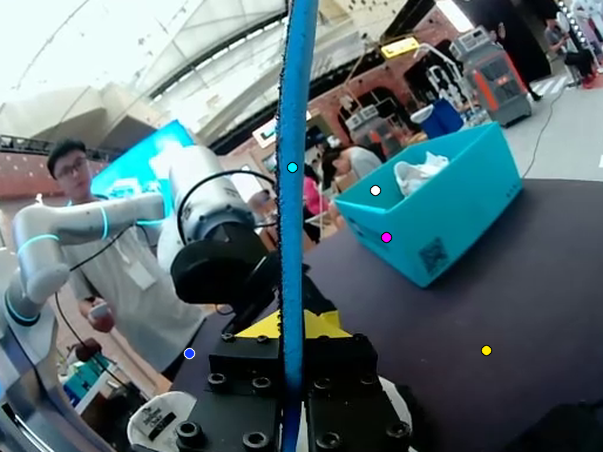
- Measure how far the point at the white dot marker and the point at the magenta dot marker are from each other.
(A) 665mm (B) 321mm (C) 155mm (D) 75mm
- B
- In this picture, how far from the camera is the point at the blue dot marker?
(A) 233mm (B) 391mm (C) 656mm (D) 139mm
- C
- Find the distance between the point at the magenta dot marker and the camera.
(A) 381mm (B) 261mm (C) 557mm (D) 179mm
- A
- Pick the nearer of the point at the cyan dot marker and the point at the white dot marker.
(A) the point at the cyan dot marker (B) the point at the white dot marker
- A
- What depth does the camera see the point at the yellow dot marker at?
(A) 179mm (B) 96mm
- A
